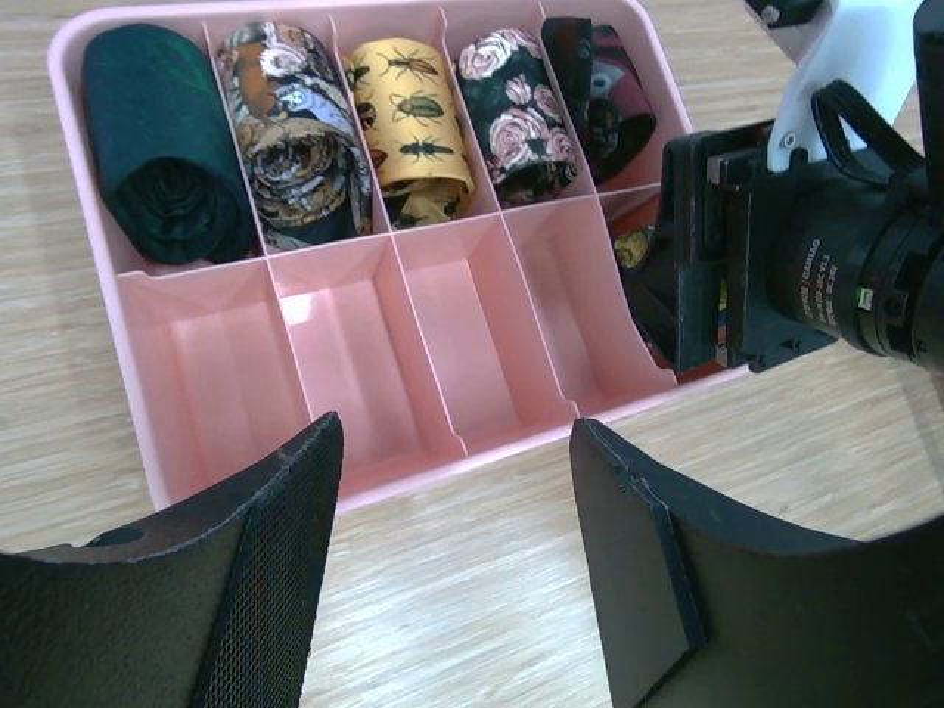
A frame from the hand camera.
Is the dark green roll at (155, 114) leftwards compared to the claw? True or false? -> True.
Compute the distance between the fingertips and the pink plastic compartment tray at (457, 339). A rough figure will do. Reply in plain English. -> 8 inches from the fingertips.
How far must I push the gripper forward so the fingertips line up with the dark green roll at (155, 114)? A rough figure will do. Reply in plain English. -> About 6 inches along the axis.
